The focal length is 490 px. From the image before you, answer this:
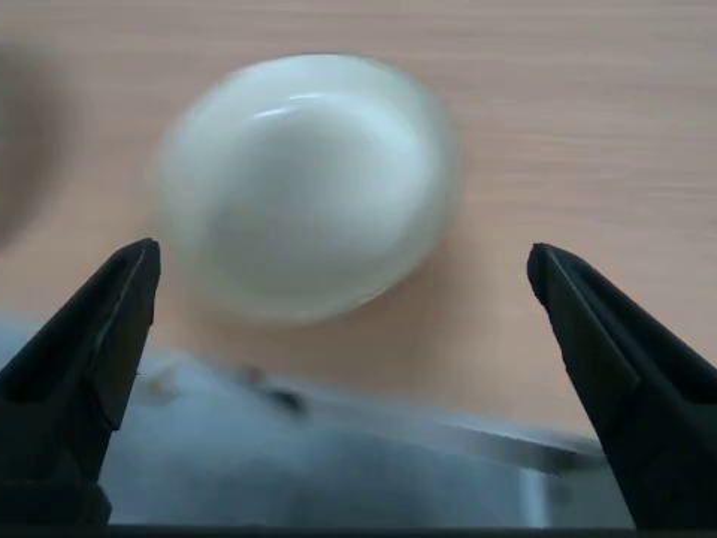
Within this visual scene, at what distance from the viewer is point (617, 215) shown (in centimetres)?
24.6

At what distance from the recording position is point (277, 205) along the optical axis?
0.868 feet

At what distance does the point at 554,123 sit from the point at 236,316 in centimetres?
20.0

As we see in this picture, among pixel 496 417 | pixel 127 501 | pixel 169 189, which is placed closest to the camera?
pixel 496 417

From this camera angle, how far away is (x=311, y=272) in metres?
0.242

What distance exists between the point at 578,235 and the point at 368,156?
11.4cm

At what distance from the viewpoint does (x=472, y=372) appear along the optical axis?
0.701 feet

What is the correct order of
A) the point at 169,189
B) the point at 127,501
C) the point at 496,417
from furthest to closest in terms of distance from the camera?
the point at 127,501 > the point at 169,189 > the point at 496,417

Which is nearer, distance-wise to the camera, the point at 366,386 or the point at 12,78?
the point at 366,386

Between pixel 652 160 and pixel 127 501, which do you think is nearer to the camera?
pixel 652 160

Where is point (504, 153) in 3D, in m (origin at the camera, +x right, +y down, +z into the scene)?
(0.077, -0.062, 0.270)

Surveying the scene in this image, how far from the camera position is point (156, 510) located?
2.962ft

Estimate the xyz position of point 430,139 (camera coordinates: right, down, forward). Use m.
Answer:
(0.040, -0.072, 0.277)

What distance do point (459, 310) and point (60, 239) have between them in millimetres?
223

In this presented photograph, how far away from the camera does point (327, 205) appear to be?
0.262 meters

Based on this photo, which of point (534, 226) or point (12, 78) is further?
point (12, 78)

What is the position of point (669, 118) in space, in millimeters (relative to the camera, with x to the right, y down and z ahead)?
(164, -79, 273)

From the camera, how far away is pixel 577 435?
0.199 m

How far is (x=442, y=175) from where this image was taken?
0.266 m

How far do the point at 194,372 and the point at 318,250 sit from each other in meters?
0.085

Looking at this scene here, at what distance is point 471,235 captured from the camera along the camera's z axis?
247mm

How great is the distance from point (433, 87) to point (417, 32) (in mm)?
54

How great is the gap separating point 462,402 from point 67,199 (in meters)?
0.251
